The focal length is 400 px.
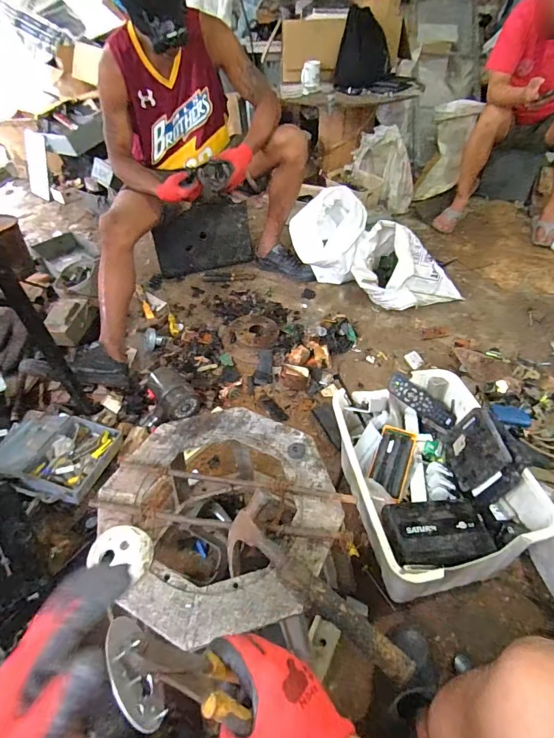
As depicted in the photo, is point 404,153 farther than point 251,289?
Yes

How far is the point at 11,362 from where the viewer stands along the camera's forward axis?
129.8 centimetres

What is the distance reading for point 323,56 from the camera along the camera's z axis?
1935 millimetres

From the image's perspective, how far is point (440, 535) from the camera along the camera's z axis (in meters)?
0.722

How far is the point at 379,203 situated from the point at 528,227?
0.692 metres

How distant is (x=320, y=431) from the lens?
3.865 feet

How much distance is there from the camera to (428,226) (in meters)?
1.856

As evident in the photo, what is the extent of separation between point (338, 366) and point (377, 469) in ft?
1.728

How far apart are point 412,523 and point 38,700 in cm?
61.7

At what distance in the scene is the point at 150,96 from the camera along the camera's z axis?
1.319 meters

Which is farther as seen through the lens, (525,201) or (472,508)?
(525,201)

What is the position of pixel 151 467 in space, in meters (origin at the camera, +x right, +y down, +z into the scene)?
(-0.225, 0.177, 0.714)

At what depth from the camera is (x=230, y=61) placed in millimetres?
1311

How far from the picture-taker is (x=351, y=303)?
151.9cm

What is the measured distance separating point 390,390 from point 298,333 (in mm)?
495

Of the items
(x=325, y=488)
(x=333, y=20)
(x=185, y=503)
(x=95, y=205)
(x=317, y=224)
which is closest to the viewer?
(x=325, y=488)

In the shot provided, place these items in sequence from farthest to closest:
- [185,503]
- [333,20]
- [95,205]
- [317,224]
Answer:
[95,205] > [333,20] > [317,224] > [185,503]

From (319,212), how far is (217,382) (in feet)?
2.552

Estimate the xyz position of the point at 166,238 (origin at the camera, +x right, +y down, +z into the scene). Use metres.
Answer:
(-0.444, -0.526, 1.603)

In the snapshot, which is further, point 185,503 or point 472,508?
point 185,503

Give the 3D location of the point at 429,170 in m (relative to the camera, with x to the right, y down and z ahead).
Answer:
(0.814, -1.058, 2.123)

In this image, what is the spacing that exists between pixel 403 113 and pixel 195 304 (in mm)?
1671

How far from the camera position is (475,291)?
1.564 metres
